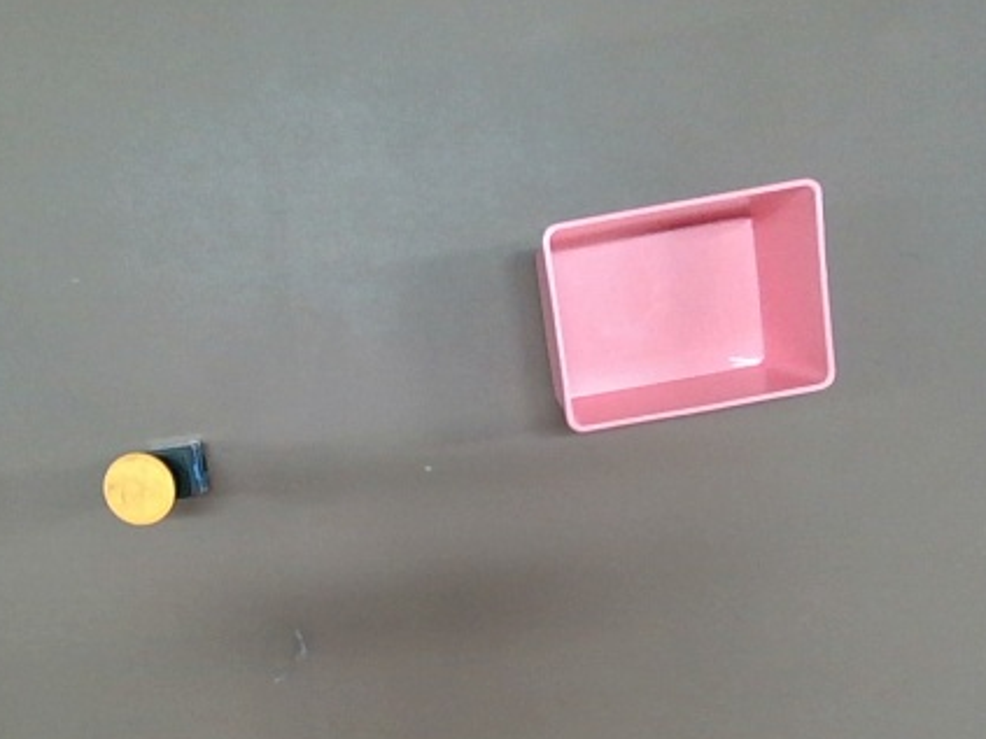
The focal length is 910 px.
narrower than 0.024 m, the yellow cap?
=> nope
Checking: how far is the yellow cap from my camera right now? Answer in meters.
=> 0.474 m
